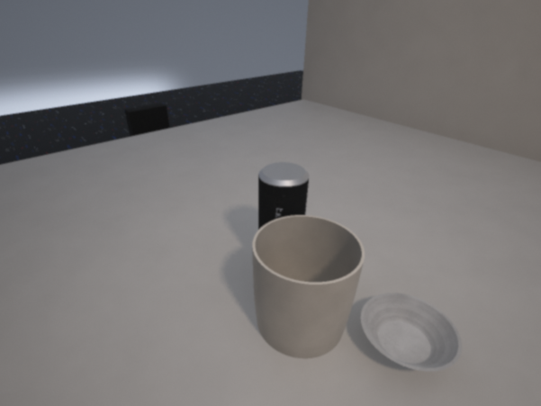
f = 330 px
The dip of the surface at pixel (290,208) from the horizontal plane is 90°.
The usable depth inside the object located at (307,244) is 3.6 inches.
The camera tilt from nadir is 59°.
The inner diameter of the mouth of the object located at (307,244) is 3.7 inches.
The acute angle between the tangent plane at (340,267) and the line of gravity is 2°.
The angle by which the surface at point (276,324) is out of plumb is 3°.
